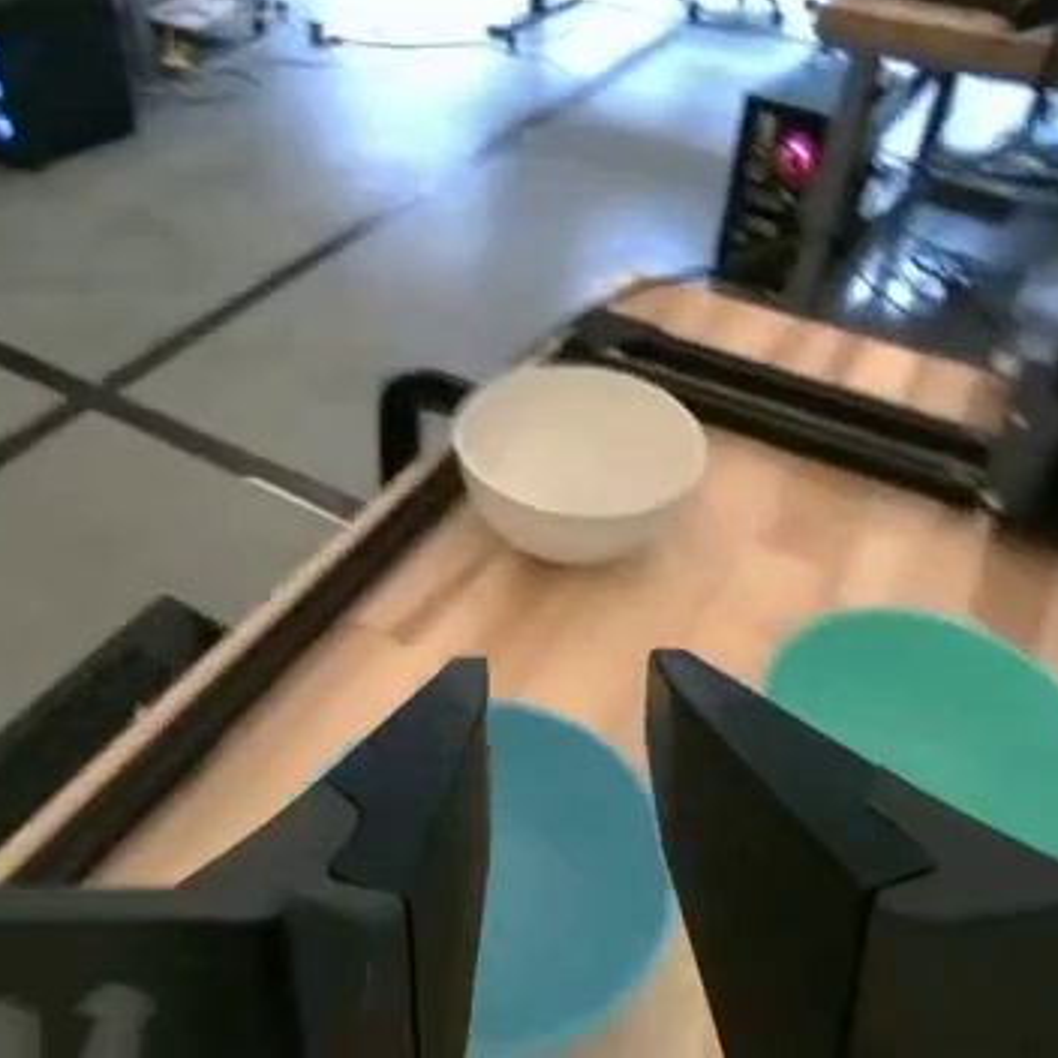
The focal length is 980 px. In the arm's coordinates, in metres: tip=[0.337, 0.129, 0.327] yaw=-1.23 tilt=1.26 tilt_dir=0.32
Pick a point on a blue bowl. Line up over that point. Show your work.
Blue bowl: at (524, 861)
Going straight down, the gripper lands: below the picture
Offset right in the picture ≈ 0.027 m
Offset up in the picture ≈ 0.171 m
Picture right, in the arm's axes = (cos(yaw), sin(yaw)) = (cos(-1.23), sin(-1.23)) = (0.334, -0.942)
Picture up, in the arm's axes = (-sin(yaw), cos(yaw)) = (0.942, 0.334)
Move = offset right × picture right + offset up × picture up = 0.027 × (0.334, -0.942) + 0.171 × (0.942, 0.334) = (0.170, 0.032) m
Target = tip + move = (0.337, 0.129) + (0.170, 0.032) = (0.507, 0.161) m
Distance to move = √(0.170² + 0.032²) = 0.173 m
Already lined up (within 0.02 m)? 0.173 ≥ 0.02, so no
